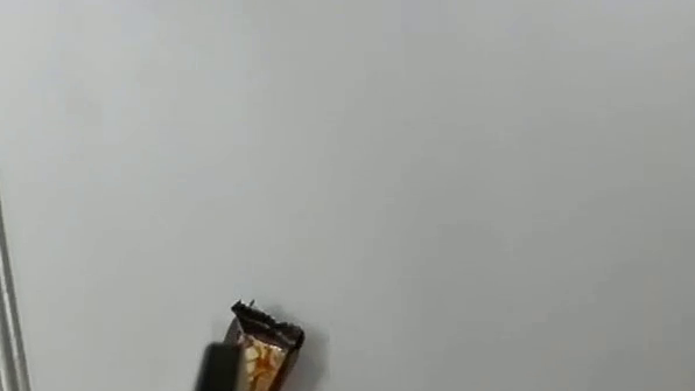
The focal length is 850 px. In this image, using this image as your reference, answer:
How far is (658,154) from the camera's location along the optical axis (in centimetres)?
36.9

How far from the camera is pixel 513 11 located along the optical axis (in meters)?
0.362

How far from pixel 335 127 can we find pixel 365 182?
2.7 centimetres

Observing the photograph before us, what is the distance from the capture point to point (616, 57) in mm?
365

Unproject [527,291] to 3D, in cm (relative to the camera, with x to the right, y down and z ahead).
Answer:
(7.9, 4.2, 37.5)

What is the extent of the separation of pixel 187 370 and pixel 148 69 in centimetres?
13.3

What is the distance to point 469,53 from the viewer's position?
1.194ft

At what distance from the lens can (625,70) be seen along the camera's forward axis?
365 mm

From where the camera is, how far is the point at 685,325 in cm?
37.8

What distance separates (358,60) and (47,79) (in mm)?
132

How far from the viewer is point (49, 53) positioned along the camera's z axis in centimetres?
36.2

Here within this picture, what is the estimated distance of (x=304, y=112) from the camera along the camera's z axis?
0.366 metres

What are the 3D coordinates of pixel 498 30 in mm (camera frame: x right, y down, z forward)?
(62, -67, 363)

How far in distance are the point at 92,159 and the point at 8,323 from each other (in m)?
0.085

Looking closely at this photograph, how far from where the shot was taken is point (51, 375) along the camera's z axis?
0.377 metres

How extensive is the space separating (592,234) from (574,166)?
31mm

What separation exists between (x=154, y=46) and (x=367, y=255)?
4.99 inches

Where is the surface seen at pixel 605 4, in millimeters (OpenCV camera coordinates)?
(106, -78, 363)
